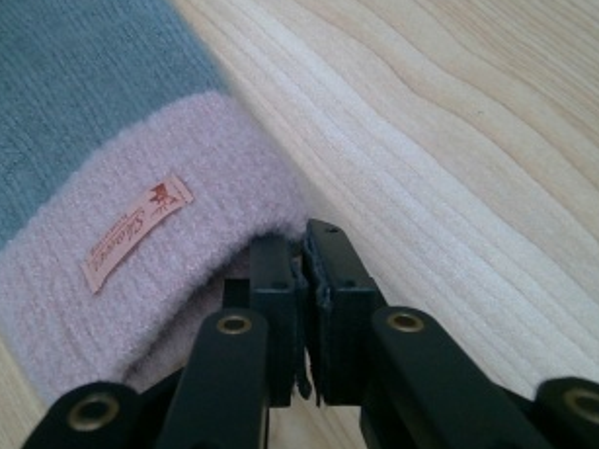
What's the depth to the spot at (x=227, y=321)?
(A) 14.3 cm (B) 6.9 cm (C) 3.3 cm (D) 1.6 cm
(B)
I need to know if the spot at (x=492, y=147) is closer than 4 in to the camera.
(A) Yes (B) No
(B)
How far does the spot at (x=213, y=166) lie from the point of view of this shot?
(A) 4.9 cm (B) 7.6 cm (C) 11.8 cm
(C)
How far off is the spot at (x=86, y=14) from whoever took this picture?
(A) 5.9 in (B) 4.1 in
(A)
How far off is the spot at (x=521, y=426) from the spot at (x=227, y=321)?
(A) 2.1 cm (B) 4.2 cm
(B)
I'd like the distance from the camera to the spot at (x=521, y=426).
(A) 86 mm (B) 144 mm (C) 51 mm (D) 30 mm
(C)
